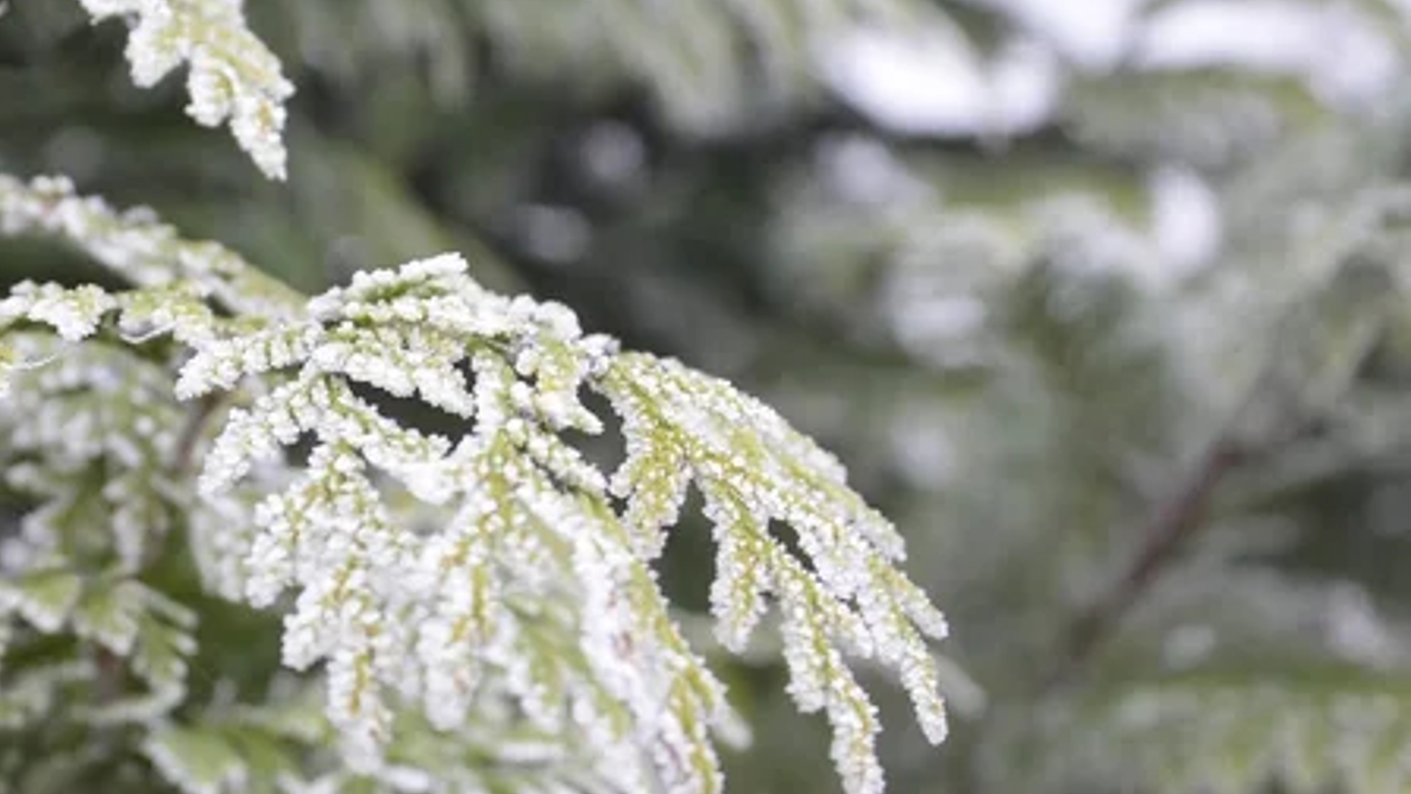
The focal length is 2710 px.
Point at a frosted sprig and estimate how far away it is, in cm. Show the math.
Pixel: (552, 521)
Opposite edges: (187, 363), (936, 704)
Apparent span = √((936 - 187)² + (704 - 363)²) = 823 px
Physical span ≈ 10.3 cm
Distance from the camera = focal length · physical span / apparent span = 2710 · 10.3 / 823 = 33.9 cm
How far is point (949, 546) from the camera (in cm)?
57.9
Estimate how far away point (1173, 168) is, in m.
0.700
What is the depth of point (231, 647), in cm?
42.5
